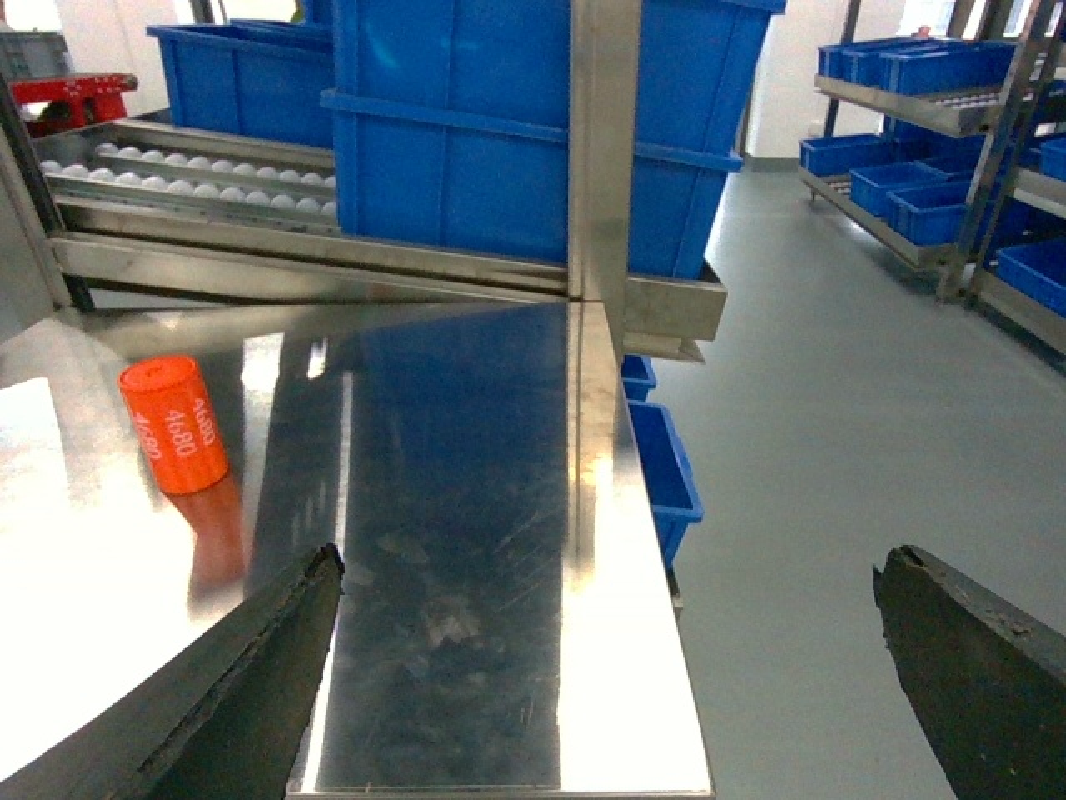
End to end, the capacitor seen at x=172, y=424 spans about 94 mm.
